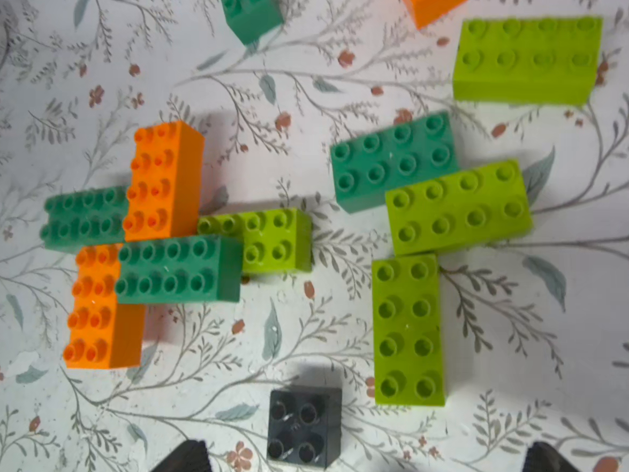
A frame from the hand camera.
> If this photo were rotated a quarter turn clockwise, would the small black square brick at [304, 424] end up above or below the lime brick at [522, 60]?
above
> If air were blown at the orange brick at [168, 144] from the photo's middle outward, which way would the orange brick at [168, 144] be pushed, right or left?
left
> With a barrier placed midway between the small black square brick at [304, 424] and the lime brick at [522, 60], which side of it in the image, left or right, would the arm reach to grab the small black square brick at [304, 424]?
left
